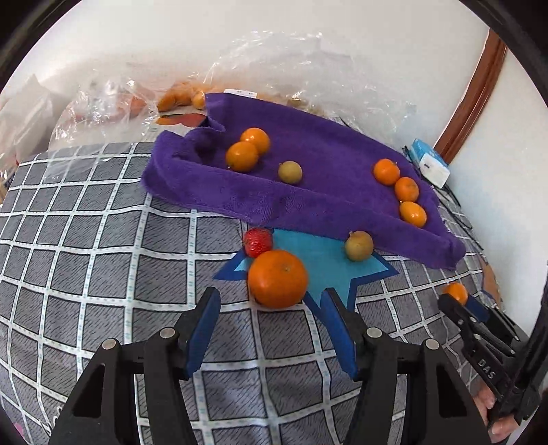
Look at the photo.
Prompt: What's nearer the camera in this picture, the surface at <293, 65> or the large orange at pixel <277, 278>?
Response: The large orange at pixel <277, 278> is closer to the camera.

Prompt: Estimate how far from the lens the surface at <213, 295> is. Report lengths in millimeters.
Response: Somewhere near 103 millimeters.

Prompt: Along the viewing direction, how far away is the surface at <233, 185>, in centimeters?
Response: Estimated at 15.4 centimeters.

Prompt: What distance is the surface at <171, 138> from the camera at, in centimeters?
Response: The camera is 14.9 centimeters from the surface at <171, 138>.

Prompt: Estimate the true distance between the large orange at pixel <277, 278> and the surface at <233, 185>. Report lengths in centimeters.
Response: About 7.8 centimeters apart.

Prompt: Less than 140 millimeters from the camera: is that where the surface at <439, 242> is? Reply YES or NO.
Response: NO.

